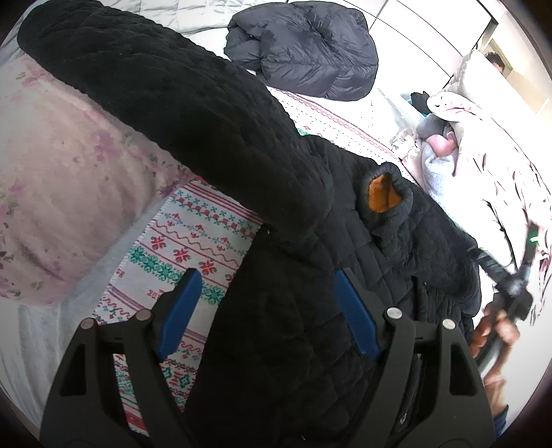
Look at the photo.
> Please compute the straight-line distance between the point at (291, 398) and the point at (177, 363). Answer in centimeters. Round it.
10 cm
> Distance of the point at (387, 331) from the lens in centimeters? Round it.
6 cm
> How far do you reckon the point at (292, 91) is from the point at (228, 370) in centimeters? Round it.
48 cm
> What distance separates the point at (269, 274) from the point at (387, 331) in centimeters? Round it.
11 cm
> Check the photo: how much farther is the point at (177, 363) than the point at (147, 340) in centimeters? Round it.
8 cm
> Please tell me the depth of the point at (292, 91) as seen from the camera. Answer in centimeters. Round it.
40 cm
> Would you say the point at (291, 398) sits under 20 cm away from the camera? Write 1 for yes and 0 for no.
1
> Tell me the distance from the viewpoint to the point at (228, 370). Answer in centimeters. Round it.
13 cm
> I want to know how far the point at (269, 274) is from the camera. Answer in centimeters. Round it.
17 cm
